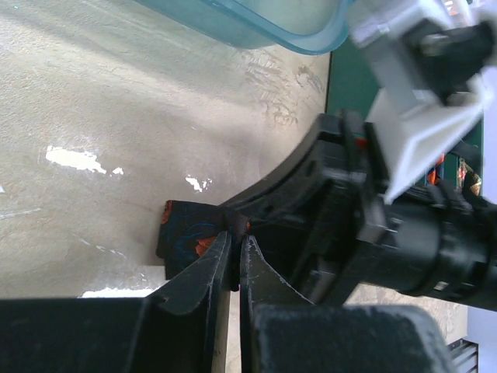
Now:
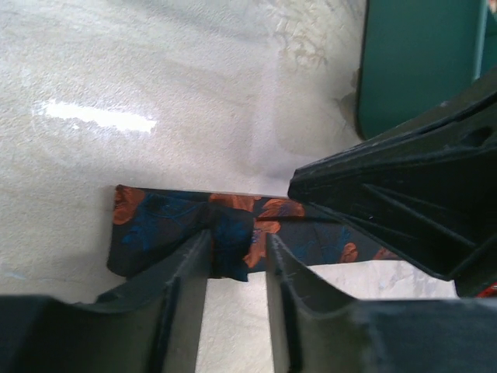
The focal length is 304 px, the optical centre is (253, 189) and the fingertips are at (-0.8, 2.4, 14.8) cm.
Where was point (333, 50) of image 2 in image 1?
[302, 113]
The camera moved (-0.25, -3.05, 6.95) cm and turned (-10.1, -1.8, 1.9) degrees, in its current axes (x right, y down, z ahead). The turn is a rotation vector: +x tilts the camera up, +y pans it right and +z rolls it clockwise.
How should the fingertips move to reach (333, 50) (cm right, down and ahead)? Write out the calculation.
Match in image 1: (302, 113)
Lens distortion: small
Without the rotation = (302, 113) rotated by (10.1, 1.8, -1.9) degrees = (312, 50)
Disparity in x = 312 - 333 = -21 px
Pixels from centre = 312 - 253 = 59 px
Depth = (focal length · move right - pixels from centre · move ahead) / disparity = (304 · (-0.25) - 59 · 6.95) / (-21) = (-76 - 410.05) / (-21) = -486.05 / (-21) = 23.1 cm
Right of the camera = (x - centre x) · depth / focal length = (333 - 253) · 23.1 / 304 = 6.1 cm
Down from the camera = (y - centre y) · depth / focal length = (50 - 189) · 23.1 / 304 = -10.6 cm
From the fingertips = (right, down, depth) - fingertips = (6.1, -10.6, 23.1) - (-0.8, 2.4, 14.8) = (6.9, -13.0, 8.3) cm
Would the fingertips close on that exact spot? no
